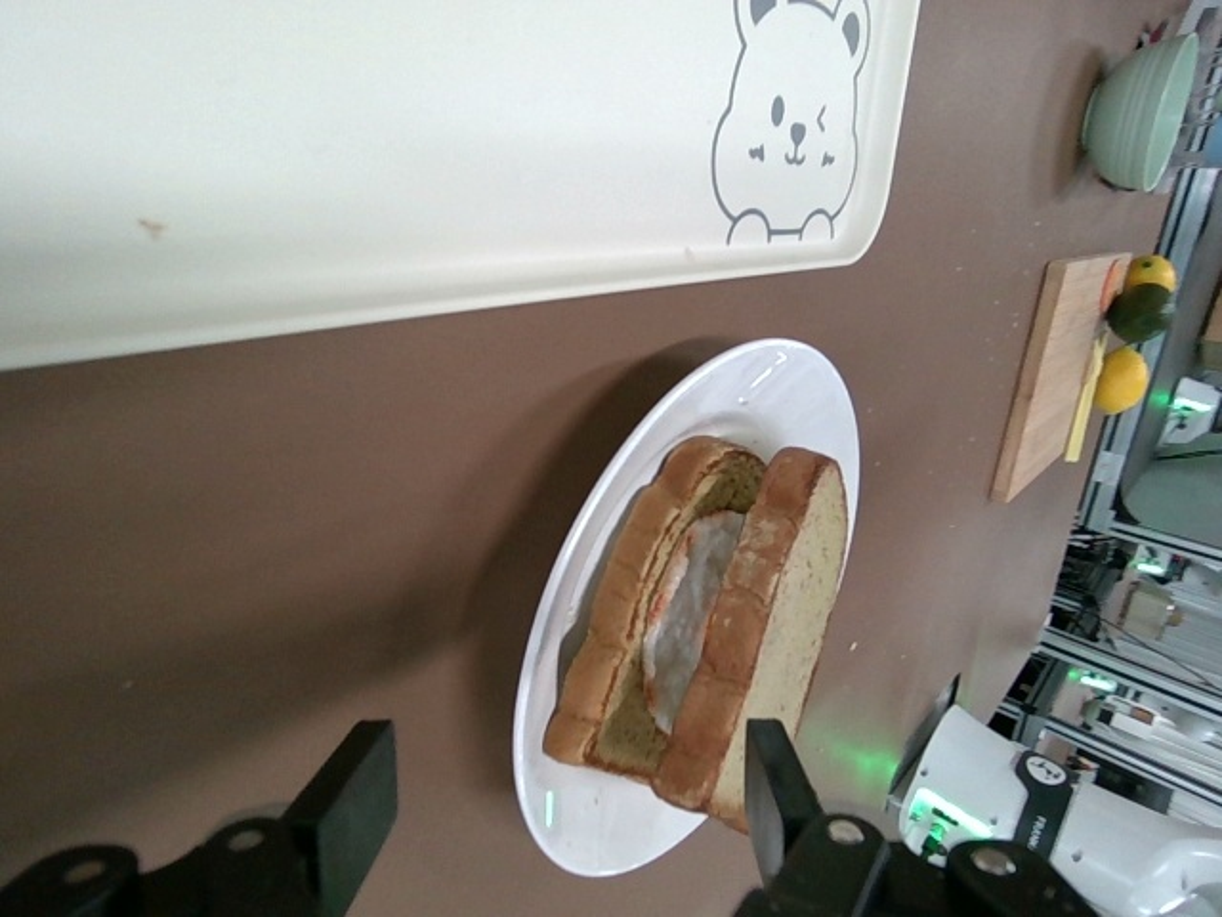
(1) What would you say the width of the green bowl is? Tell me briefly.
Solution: roughly 74 millimeters
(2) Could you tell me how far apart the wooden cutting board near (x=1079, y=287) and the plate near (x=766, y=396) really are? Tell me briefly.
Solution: Estimated: 592 millimeters.
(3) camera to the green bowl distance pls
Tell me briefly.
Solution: Close to 586 millimeters.
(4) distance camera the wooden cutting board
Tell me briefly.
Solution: About 714 millimeters from the camera.
